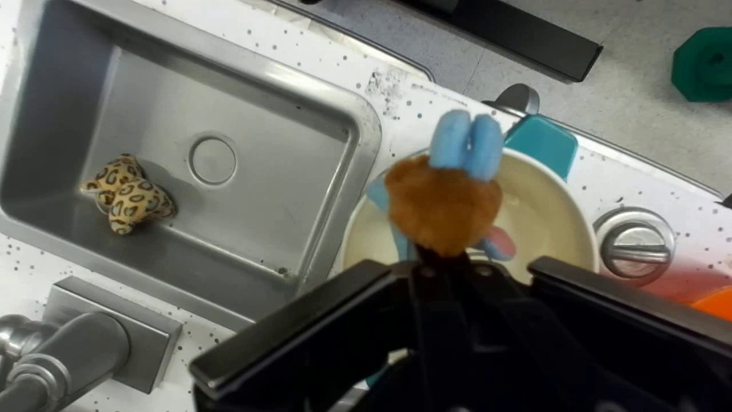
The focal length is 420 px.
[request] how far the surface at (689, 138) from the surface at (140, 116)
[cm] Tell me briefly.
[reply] The distance separating the surface at (689, 138) and the surface at (140, 116) is roughly 92 centimeters.
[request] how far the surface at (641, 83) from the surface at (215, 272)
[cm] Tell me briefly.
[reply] The distance separating the surface at (641, 83) and the surface at (215, 272) is roughly 83 centimeters.
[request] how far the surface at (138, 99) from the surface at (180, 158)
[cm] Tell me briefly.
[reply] The distance separating the surface at (138, 99) and the surface at (180, 158) is roughly 6 centimeters.
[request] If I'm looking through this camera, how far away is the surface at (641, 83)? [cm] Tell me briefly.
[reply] The surface at (641, 83) sits 79 centimeters from the camera.
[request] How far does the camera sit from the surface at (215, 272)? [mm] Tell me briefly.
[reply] From where the picture was taken, the surface at (215, 272) is about 342 millimeters away.
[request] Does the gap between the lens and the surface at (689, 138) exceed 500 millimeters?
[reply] Yes.
